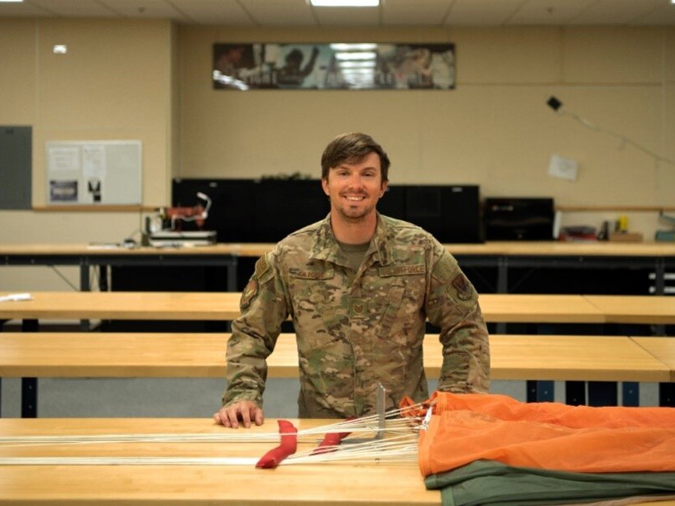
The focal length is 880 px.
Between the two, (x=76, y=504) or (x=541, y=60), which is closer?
(x=76, y=504)

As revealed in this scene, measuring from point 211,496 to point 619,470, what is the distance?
744 mm

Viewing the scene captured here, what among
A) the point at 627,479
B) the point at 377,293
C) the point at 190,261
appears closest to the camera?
the point at 627,479

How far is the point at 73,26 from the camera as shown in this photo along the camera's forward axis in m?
8.82

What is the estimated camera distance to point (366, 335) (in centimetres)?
236

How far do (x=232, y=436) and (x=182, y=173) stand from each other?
294 inches

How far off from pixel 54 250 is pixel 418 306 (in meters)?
5.69

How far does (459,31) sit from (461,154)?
1.24 metres

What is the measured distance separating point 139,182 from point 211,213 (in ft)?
2.88

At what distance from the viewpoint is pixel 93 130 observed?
29.1 ft

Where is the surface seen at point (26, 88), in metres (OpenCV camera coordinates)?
(-3.12, -1.64, 8.89)

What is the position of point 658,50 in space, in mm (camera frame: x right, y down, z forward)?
(3257, -2063, 8942)

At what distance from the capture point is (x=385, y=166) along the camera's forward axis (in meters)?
2.37

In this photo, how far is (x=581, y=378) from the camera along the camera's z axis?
2.98m

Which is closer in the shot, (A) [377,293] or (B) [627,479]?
(B) [627,479]

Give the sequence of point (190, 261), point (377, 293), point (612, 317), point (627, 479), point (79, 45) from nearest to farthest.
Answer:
point (627, 479), point (377, 293), point (612, 317), point (190, 261), point (79, 45)

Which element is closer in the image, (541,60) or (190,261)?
(190,261)

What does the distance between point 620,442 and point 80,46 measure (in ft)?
26.8

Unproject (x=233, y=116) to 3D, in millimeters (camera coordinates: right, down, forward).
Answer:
(-1074, -1417, 9171)

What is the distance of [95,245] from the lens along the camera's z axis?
312 inches

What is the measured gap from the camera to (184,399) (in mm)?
5771

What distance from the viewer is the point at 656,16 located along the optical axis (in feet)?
27.3

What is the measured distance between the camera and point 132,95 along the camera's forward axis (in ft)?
29.0
